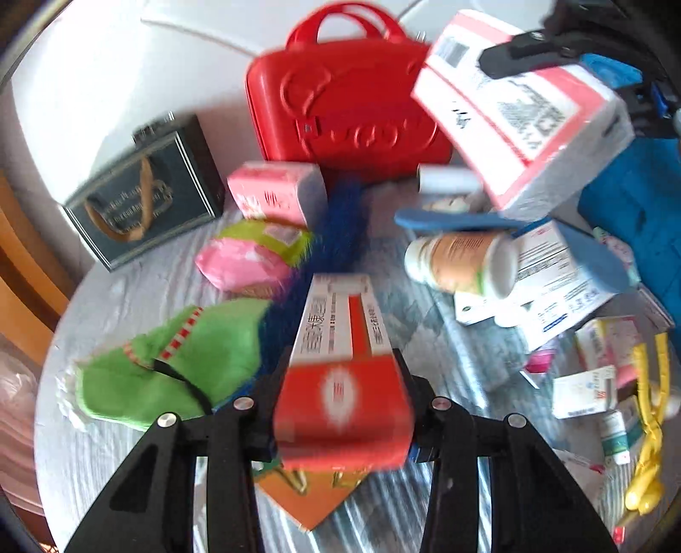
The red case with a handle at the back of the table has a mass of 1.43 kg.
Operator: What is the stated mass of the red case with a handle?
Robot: The stated mass of the red case is 1.43 kg.
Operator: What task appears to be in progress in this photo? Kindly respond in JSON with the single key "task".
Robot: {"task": "picking up a box from a cluttered table"}
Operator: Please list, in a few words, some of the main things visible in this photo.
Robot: Red case, small boxes, green cloth item, black gripper
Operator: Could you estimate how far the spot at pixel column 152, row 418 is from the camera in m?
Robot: Approx. 0.135 metres
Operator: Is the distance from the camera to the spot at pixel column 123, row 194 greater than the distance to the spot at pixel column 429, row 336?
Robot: Yep
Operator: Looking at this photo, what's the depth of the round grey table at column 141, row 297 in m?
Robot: Approx. 0.318 metres
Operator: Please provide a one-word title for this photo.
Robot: Clutter
